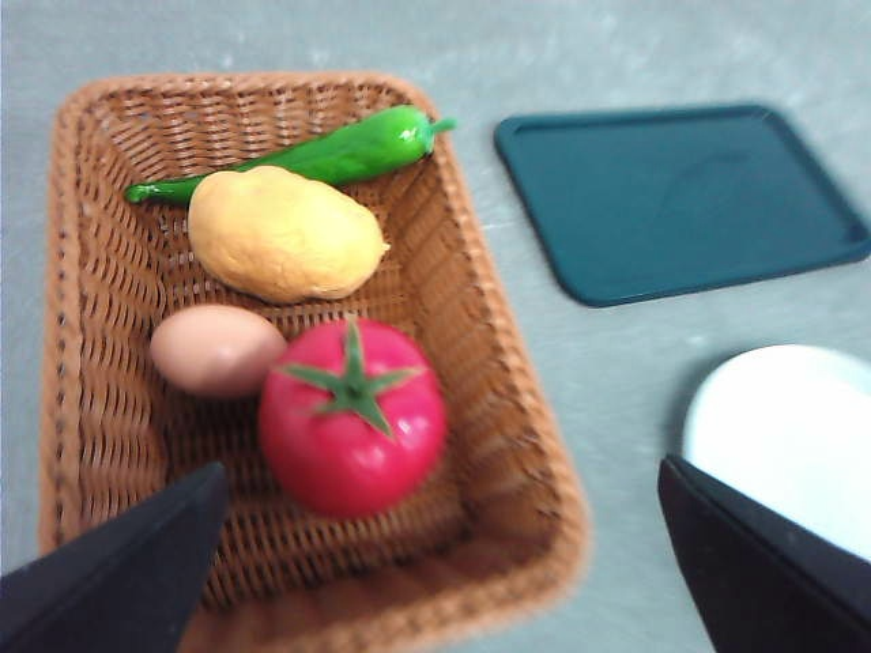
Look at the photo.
Is the tomato near (351, 421) to the gripper's left or to its right? Tell me briefly.
Answer: Left, I think.
Could you tell me how far to the left or right the pale egg near (215, 348) is from the fingers? Tell me briefly.
Answer: Should be 103 mm left.
How far left or right of the fingertips is the green chili pepper near (313, 157)? Answer in a sentence.
Answer: That's 73 mm left.
Report the distance the yellow-orange fruit near (282, 231) lies ahead of the fingertips along the gripper's heading. Tell me briefly.
Answer: Roughly 180 mm.
sideways offset the yellow-orange fruit near (282, 231) vs gripper
Tell me briefly.
Answer: Estimate: 77 mm left.
Q: lateral offset of the wicker basket near (505, 396) from the end effector's fingertips. Tell me briefly.
Answer: 26 mm right, roughly.
How far above or below the gripper's pointing line is the yellow-orange fruit near (282, 231) in the wrist camera image? Answer in a sentence.
Answer: The yellow-orange fruit near (282, 231) is 12 mm up.
